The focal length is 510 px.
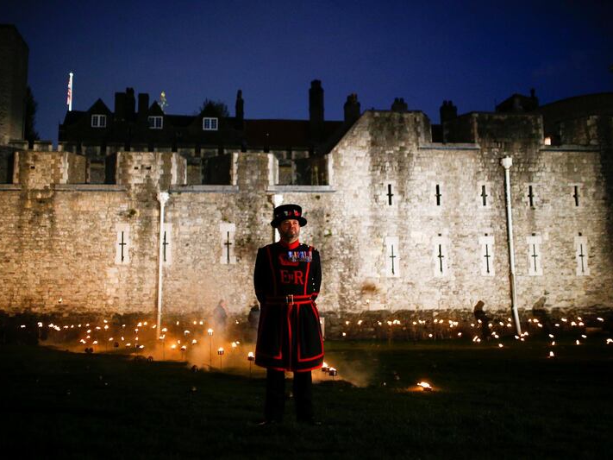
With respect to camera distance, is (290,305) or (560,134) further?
(560,134)

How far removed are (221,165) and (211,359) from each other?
9419 mm

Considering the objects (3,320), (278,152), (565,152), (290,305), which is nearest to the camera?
(290,305)

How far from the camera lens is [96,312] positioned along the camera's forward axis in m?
17.3

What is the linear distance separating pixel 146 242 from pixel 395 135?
987 centimetres

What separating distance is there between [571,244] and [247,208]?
12.2 m

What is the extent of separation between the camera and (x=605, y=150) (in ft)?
66.8

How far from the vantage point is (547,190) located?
19.7m

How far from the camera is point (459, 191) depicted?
19.3m

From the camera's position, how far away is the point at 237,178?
18521 mm

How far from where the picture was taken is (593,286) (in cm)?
1948

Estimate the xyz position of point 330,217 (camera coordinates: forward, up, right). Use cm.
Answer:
(1860, 47, 87)

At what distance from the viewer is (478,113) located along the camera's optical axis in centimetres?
1992

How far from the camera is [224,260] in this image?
1800cm

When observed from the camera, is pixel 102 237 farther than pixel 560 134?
No

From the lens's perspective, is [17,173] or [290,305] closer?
[290,305]

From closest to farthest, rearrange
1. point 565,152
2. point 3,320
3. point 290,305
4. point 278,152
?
point 290,305 < point 3,320 < point 565,152 < point 278,152

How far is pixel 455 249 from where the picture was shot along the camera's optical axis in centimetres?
1894

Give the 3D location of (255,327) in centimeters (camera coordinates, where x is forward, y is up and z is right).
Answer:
(1557, -296, -155)

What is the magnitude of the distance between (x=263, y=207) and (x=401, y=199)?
16.7 feet

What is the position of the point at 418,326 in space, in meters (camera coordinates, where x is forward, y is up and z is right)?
(18.26, -3.42, 3.96)

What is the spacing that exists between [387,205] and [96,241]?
10.4m

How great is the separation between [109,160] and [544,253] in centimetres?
1669
